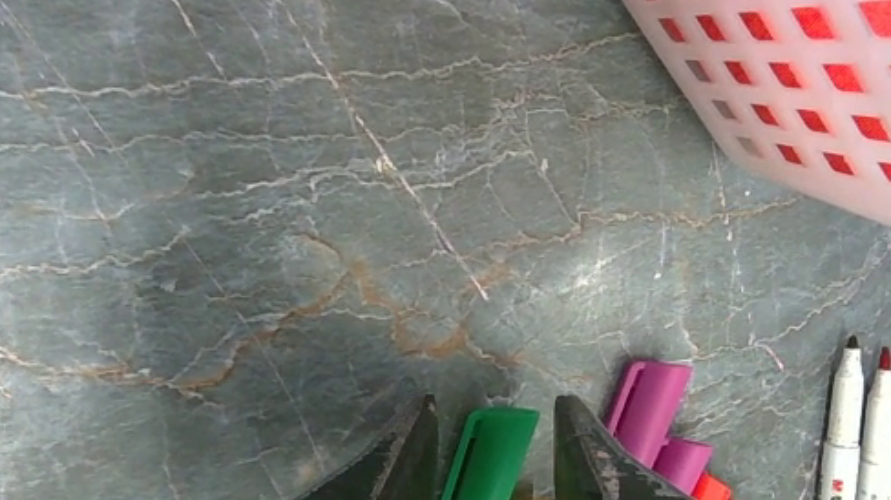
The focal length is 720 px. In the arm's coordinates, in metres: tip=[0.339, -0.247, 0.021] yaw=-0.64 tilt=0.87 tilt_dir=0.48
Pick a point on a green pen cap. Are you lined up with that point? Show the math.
Green pen cap: pixel (499, 431)
Spot straight below the gripper: (489, 410)
Error right in the image: about 0.002 m
Error up in the image: about -0.004 m
Image right, in the arm's axes = (cos(yaw), sin(yaw)) = (cos(-0.64), sin(-0.64)) = (0.802, -0.597)
Image up, in the arm's axes = (-sin(yaw), cos(yaw)) = (0.597, 0.802)
Move = error right * image right + error up * image up = 0.002 * (0.802, -0.597) + (-0.004) * (0.597, 0.802) = (-0.001, -0.004) m
Target = tip + move = (0.339, -0.247) + (-0.001, -0.004) = (0.338, -0.251) m
Distance to move = sqrt((-0.001)^2 + (-0.004)^2) = 0.004 m
Lined up (within 0.02 m)? 0.004 < 0.02, so yes
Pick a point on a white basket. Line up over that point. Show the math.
White basket: pixel (807, 10)
Spot straight below the gripper: (489, 410)
Error right in the image: about 0.023 m
Error up in the image: about 0.068 m
Image right, in the arm's axes = (cos(yaw), sin(yaw)) = (cos(-0.64), sin(-0.64)) = (0.802, -0.597)
Image up, in the arm's axes = (-sin(yaw), cos(yaw)) = (0.597, 0.802)
Move = error right * image right + error up * image up = 0.023 * (0.802, -0.597) + 0.068 * (0.597, 0.802) = (0.059, 0.041) m
Target = tip + move = (0.339, -0.247) + (0.059, 0.041) = (0.398, -0.206) m
Distance to move = sqrt(0.059^2 + 0.041^2) = 0.072 m
Already lined up (within 0.02 m)? 0.072 >= 0.02, so no
